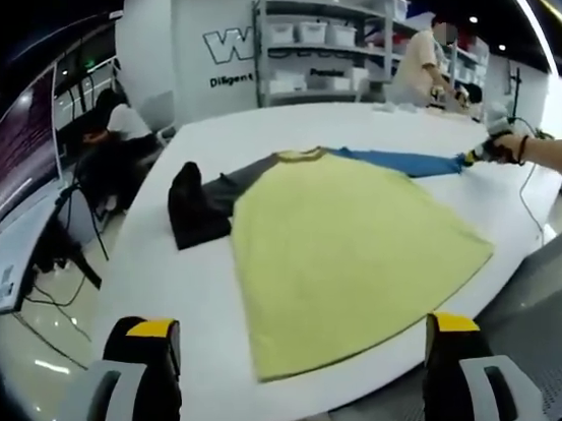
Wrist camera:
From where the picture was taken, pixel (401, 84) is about 1247 mm away.
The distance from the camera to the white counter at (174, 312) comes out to 207 mm.
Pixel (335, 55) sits 2333 mm from the camera.
